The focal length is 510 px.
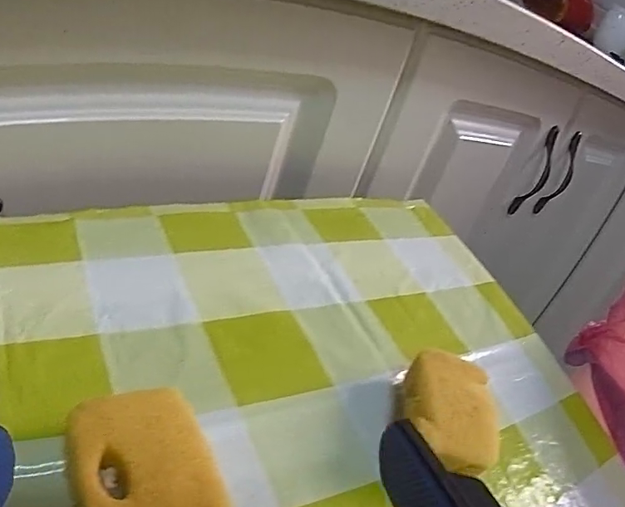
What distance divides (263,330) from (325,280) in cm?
7.0

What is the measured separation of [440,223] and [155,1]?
0.301 m

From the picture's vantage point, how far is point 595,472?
284mm

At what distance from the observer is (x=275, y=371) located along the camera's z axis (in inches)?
10.37

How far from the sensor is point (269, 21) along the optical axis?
314mm

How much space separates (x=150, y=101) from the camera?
31.8 cm

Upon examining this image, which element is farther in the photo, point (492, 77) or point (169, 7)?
point (492, 77)

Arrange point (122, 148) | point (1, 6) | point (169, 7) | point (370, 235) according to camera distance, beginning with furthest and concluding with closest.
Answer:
point (370, 235) > point (122, 148) > point (169, 7) > point (1, 6)

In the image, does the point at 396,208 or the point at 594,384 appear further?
the point at 396,208

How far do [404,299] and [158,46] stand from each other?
0.229 metres

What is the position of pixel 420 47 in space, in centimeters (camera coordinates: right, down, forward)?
(9.4, -16.6, 39.0)

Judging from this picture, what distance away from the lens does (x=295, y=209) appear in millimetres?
392

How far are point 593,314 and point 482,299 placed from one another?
61.7 cm

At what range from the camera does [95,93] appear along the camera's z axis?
294 millimetres

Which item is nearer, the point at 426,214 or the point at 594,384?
the point at 594,384

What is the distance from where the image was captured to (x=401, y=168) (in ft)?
1.563

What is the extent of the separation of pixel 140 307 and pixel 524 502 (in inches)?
9.63

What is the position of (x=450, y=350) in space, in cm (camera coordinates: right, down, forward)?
(9.2, 6.1, 32.5)

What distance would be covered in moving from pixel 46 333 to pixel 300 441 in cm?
13.9

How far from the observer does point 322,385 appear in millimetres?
267

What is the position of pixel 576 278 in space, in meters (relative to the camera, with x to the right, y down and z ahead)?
(0.507, 0.036, 0.884)

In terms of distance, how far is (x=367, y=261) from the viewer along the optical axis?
1.212 ft

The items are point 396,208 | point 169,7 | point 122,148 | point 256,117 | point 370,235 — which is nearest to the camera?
point 169,7
